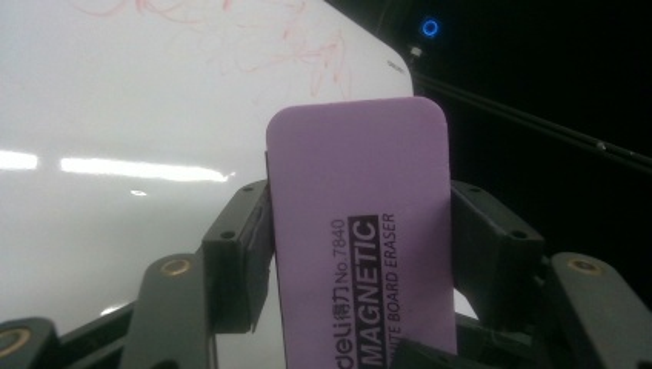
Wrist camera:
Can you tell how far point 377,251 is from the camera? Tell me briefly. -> The camera is 3.4 inches from point 377,251.
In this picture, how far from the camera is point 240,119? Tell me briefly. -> It's about 7.5 inches away.
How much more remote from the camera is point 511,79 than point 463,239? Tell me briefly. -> About 42.0 inches.
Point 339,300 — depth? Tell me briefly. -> That's 3.3 inches.
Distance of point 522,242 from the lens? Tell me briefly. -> 2.6 inches, roughly.
